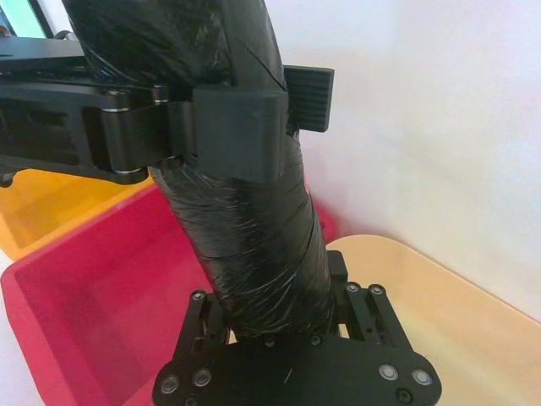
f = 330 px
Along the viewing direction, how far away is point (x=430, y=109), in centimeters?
20.4 cm

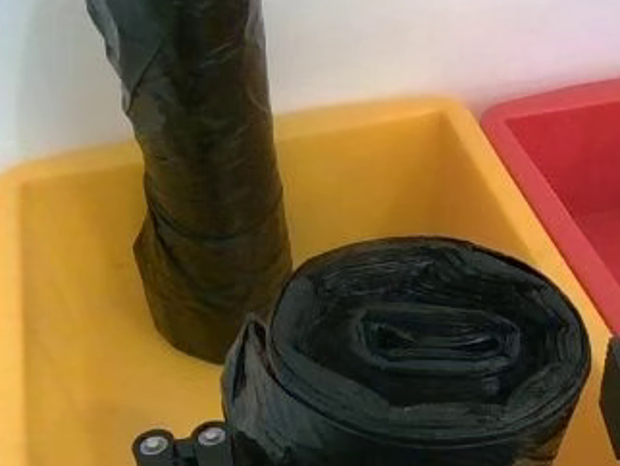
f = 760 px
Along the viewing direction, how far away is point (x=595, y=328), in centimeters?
23.0 cm

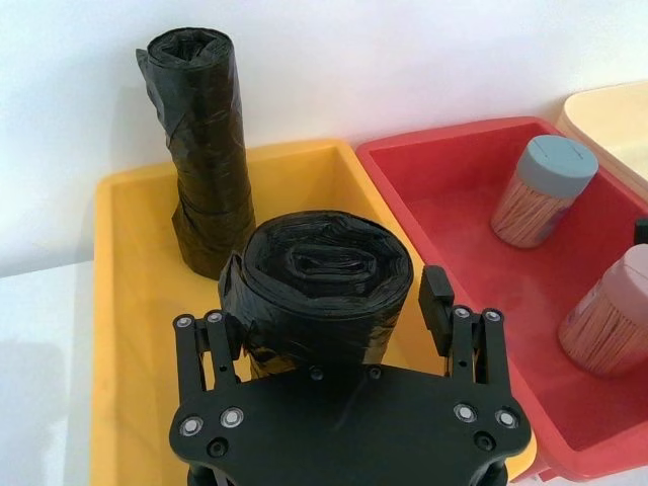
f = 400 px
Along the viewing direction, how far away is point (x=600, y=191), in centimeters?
31.1 cm

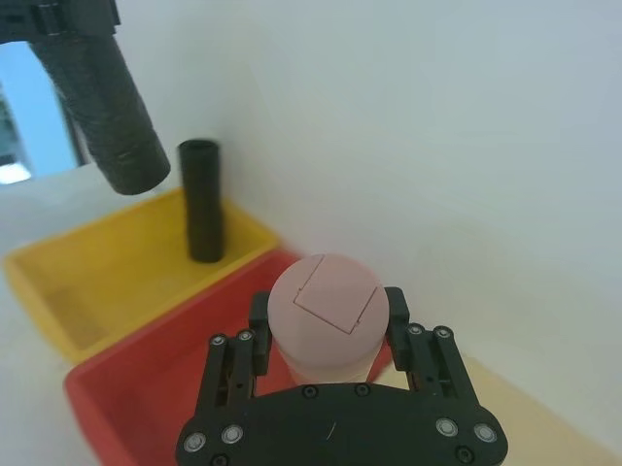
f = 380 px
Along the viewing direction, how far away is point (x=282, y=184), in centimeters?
43.0 cm

